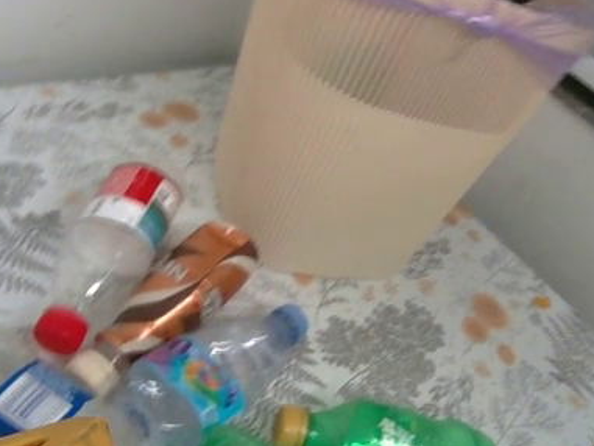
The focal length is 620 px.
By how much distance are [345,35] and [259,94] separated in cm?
10.6

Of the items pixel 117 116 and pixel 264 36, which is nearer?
pixel 264 36

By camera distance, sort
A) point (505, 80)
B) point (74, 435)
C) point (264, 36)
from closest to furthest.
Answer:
1. point (74, 435)
2. point (505, 80)
3. point (264, 36)

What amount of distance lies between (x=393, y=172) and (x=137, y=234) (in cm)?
20.1

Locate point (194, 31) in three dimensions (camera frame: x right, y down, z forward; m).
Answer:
(-0.132, -0.246, 0.798)

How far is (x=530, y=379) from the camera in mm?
590

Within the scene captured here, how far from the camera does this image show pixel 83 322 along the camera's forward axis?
0.422 meters

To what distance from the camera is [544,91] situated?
1.537ft

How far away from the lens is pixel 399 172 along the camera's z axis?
48.6 cm

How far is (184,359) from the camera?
1.342 feet

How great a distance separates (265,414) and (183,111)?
369 mm

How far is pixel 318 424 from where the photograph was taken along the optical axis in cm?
42.0

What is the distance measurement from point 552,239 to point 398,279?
342 mm

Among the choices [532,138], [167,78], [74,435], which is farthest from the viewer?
[532,138]

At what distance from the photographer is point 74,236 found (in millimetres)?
459

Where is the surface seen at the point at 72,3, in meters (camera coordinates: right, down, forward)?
(-0.236, -0.231, 0.660)

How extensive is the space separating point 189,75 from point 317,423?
0.480 metres

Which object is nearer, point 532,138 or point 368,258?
point 368,258

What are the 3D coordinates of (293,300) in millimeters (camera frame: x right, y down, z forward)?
(-2, 69, 552)

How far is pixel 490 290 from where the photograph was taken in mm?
669

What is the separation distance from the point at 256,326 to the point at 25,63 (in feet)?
1.339

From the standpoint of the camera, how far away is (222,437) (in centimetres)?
37.8

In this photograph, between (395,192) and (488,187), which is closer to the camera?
(395,192)
